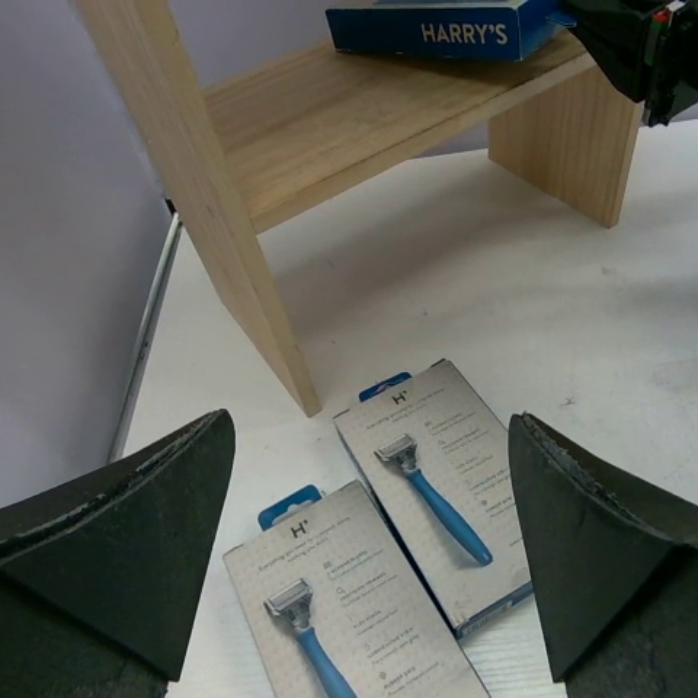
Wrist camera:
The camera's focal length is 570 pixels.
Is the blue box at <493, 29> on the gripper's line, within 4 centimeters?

Nope

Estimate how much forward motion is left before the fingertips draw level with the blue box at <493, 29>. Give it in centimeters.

34.4 centimeters

